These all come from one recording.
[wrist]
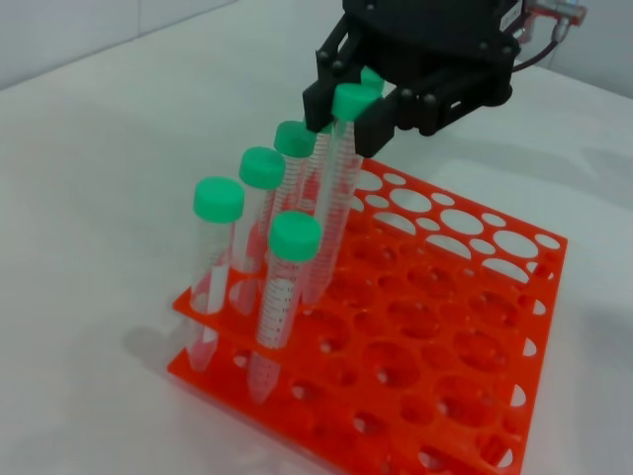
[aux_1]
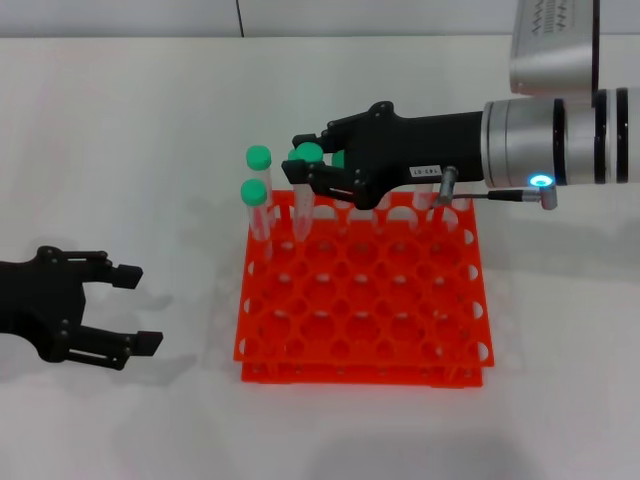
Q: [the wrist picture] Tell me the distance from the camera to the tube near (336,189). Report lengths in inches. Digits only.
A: 12.1
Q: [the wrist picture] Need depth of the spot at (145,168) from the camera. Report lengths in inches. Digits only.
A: 18.1
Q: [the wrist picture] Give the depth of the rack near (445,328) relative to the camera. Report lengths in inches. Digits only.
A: 12.7
